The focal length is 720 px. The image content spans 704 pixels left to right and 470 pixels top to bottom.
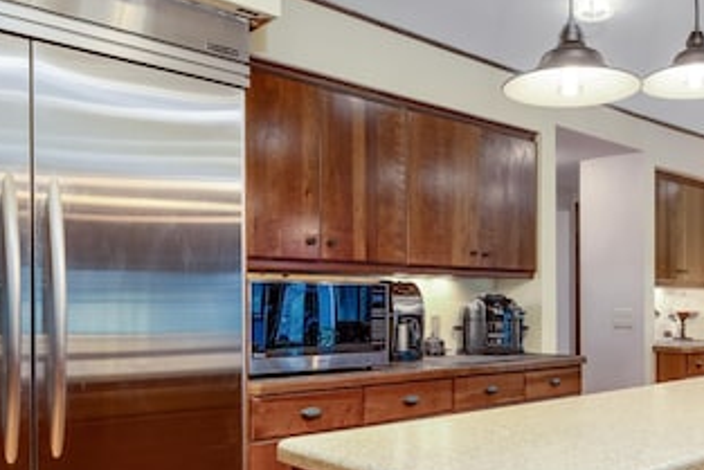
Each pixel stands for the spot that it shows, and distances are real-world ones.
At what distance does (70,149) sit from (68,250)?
0.28 metres

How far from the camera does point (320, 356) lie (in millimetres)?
2842

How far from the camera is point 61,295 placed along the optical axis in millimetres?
2155

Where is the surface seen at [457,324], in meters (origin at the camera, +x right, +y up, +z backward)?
(0.59, -0.50, -3.92)

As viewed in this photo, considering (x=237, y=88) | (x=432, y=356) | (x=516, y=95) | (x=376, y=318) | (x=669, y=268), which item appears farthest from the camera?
(x=669, y=268)

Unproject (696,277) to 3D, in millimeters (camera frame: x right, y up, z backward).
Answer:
(2619, -312, -5105)

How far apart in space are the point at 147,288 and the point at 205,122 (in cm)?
57

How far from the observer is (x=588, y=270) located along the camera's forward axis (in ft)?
16.9

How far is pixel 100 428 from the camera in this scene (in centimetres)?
220

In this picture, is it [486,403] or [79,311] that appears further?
[486,403]

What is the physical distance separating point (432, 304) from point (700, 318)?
2670 millimetres

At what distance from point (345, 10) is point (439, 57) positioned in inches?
22.8

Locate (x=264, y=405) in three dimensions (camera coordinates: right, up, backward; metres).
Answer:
(-0.29, -0.59, -2.51)

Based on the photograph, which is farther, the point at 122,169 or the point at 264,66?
the point at 264,66

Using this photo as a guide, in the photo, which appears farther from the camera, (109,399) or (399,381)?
(399,381)

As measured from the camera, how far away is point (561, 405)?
1875 millimetres

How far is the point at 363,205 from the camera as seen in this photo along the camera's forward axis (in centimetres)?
320

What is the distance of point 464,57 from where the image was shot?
146 inches

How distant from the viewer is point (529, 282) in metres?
3.95

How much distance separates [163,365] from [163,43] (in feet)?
3.23

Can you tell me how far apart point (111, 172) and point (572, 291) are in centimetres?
511

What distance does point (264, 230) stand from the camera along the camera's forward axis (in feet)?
9.49

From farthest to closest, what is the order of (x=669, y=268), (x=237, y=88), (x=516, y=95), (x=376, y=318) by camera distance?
(x=669, y=268)
(x=376, y=318)
(x=237, y=88)
(x=516, y=95)
